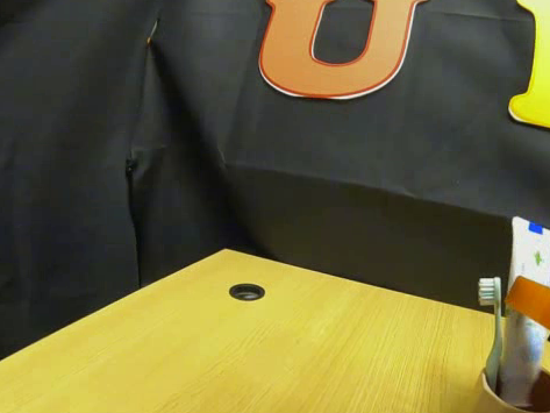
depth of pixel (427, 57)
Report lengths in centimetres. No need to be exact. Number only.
49
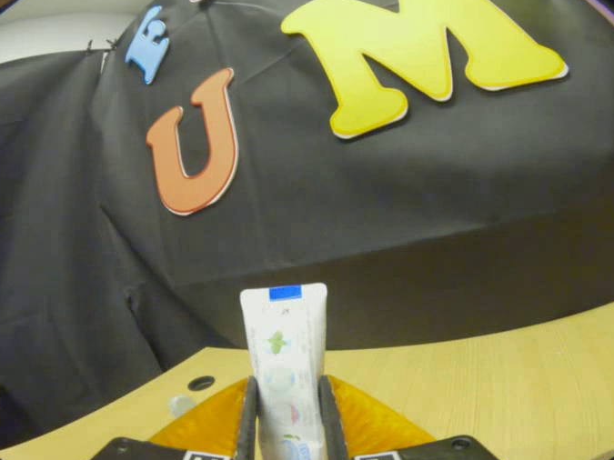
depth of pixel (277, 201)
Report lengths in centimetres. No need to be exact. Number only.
45
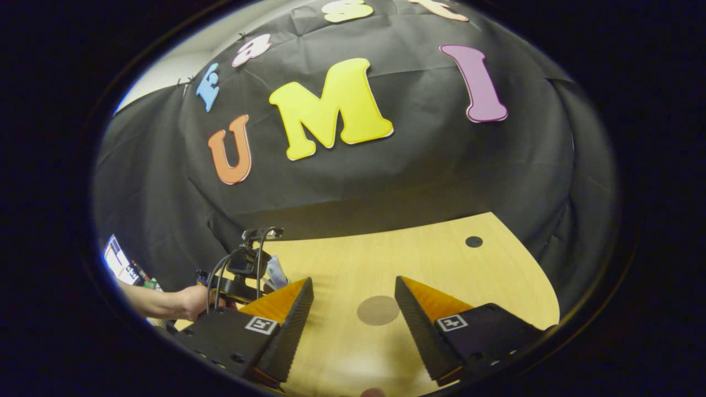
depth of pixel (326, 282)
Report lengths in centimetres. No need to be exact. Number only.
42
